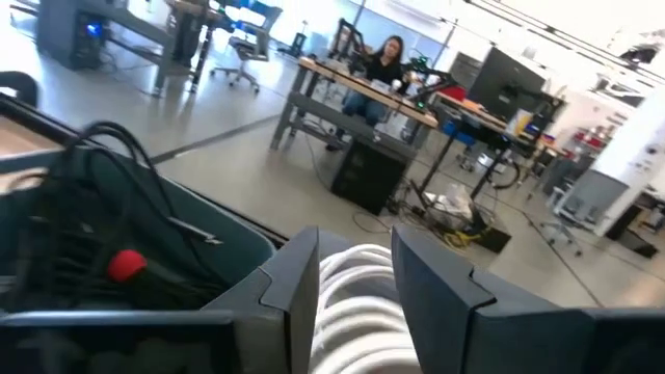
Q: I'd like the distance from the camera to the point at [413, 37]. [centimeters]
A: Close to 451.9 cm.
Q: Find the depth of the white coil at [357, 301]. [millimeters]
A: It's roughly 290 mm from the lens.
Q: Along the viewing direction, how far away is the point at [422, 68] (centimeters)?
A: Estimated at 346.9 cm.
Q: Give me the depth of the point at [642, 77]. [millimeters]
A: Estimated at 4784 mm.
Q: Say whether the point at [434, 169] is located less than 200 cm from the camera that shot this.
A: Nope
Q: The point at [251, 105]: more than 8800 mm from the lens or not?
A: Nope
